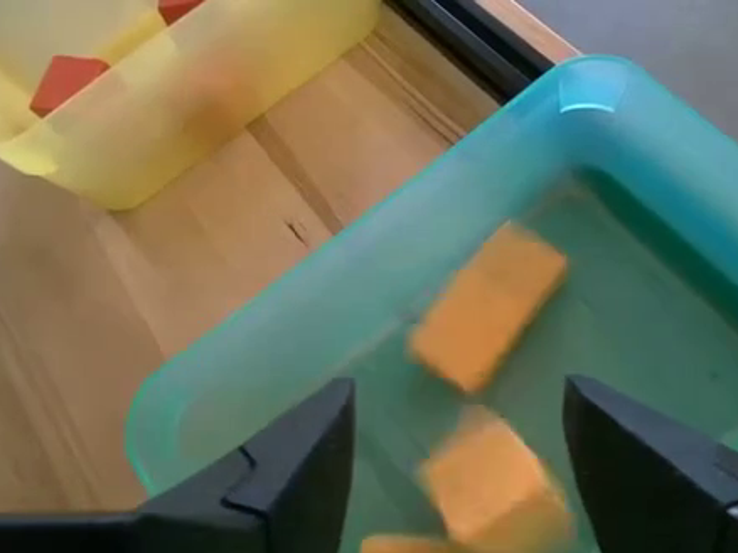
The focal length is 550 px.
Is the orange cube at (494, 491) left or right of the robot hand? The answer is right.
If the gripper moves 3.8 cm in the direction it points, is it still short of the orange block at (475, 321), or not? Yes.
How far ahead of the fingertips is the orange cube at (494, 491), measured along the gripper's pointing direction? Roughly is fine. Still 4 cm.
How far apart are the jaw tips and the teal bin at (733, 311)? Roughly is fine. My estimate: 14 cm.
lateral offset of the orange block at (475, 321) from the gripper fingers? Roughly is fine. I'd say 1 cm right.
